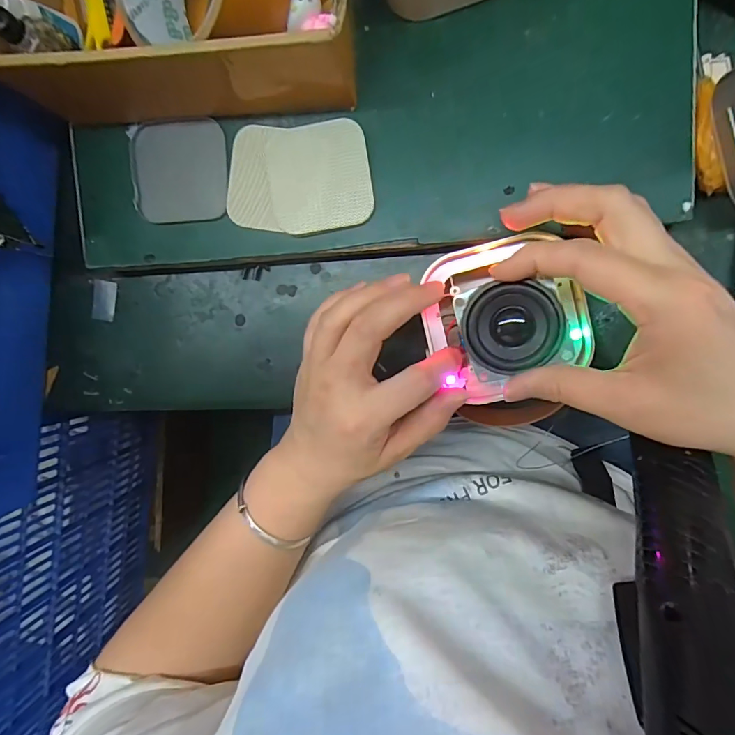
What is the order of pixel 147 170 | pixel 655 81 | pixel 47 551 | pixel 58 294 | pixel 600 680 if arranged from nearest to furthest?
1. pixel 600 680
2. pixel 655 81
3. pixel 147 170
4. pixel 58 294
5. pixel 47 551

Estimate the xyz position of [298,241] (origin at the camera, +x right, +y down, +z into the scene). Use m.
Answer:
(-0.046, -0.084, 0.291)

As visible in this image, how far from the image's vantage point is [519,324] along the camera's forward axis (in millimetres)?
237

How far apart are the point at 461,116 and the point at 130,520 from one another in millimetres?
926

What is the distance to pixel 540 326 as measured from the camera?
8.97 inches

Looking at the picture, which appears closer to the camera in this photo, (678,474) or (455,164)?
(678,474)

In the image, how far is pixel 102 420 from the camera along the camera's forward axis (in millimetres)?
765

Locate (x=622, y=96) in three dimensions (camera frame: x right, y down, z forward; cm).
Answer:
(15.4, -16.4, 26.5)

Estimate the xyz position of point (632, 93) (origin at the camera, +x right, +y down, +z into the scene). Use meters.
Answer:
(0.160, -0.166, 0.265)

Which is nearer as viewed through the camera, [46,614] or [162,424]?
[46,614]

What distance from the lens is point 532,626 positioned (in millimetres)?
195

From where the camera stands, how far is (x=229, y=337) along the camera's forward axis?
32.9 centimetres

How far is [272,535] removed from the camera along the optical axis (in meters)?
0.288

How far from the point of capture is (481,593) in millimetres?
204

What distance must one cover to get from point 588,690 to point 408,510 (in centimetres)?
12.1

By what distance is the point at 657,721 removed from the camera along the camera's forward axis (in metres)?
0.152

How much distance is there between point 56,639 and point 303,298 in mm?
774

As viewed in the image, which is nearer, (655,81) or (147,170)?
(655,81)

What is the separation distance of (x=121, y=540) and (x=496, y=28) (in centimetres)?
96.8

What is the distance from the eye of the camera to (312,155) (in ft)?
0.919

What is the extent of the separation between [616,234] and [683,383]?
71mm

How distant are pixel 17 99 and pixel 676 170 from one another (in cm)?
40.4

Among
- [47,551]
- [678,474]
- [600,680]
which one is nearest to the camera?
[600,680]
